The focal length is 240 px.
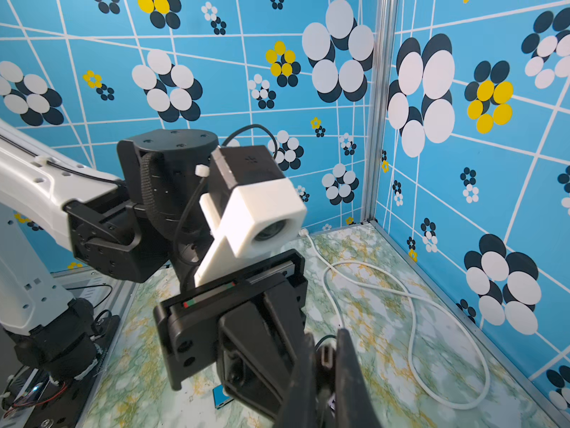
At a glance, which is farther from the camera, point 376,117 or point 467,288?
point 376,117

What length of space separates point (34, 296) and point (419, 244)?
0.780 m

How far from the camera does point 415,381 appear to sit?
1.327ft

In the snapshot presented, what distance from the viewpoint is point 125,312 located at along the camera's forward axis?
605mm

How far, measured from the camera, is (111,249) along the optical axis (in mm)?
223

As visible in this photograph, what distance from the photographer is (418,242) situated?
634mm

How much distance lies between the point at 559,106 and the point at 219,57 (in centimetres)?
65.8

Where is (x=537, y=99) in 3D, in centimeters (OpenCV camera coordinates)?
(39.1, -16.5, 32.0)

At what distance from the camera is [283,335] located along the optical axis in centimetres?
14.6

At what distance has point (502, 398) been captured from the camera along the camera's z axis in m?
0.362

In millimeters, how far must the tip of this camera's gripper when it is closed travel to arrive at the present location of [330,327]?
462

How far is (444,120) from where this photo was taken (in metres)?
0.494

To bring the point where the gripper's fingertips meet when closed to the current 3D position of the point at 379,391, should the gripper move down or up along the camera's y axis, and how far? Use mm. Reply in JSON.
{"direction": "down", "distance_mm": 237}

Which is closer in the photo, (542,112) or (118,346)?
(542,112)

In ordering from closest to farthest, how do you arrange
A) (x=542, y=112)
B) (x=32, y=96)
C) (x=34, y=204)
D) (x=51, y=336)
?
(x=34, y=204) < (x=542, y=112) < (x=51, y=336) < (x=32, y=96)

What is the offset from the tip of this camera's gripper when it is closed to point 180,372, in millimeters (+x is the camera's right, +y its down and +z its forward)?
(-76, 42, 64)

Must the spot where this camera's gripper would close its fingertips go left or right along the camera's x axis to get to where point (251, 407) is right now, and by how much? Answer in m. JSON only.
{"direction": "left", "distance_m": 0.032}

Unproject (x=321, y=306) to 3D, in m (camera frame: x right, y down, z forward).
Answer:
(0.090, 0.202, 0.560)

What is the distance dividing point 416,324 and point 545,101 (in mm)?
436

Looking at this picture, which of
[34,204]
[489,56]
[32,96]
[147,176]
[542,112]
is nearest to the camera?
[147,176]

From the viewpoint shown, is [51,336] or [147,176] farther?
[51,336]

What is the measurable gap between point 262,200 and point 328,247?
2.146 feet

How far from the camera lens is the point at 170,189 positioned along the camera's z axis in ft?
0.610

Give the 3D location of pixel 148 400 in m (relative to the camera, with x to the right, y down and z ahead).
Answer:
(-0.225, 0.291, 0.441)

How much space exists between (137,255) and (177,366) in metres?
0.105

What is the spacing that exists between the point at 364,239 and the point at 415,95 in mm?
411

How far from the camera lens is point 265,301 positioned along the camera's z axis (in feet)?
0.516
